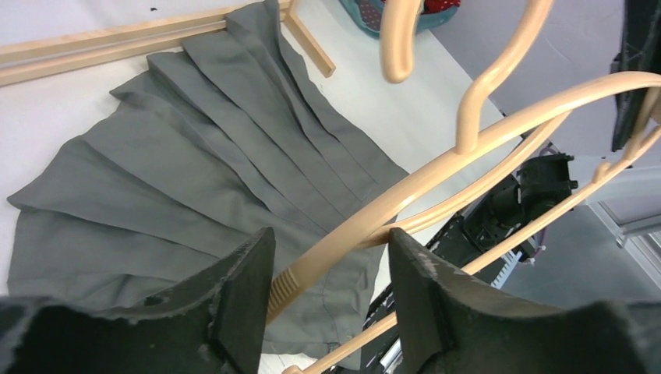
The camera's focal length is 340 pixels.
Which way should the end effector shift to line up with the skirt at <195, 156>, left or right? Left.
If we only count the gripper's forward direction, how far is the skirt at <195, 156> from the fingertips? Roughly 8.2 in.
